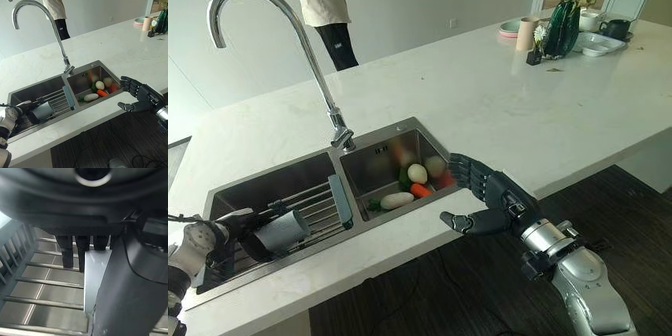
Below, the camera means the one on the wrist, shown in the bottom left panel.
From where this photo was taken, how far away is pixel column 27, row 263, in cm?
23.4 centimetres
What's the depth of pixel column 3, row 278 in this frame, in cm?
18.6 centimetres
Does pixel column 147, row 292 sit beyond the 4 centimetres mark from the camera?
Yes
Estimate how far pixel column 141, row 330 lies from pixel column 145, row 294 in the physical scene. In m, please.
0.030 metres
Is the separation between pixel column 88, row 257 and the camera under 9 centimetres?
No
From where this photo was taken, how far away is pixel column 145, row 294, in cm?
6.1 centimetres
